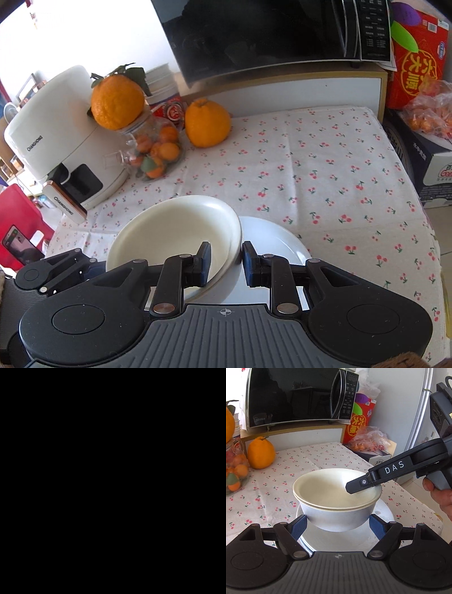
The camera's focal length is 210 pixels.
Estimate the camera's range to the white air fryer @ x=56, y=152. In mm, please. Roughly 307mm from the viewpoint.
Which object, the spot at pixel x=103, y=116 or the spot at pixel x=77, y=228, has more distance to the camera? Probably the spot at pixel x=77, y=228.
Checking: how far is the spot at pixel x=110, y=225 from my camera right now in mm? I'd estimate 373mm.
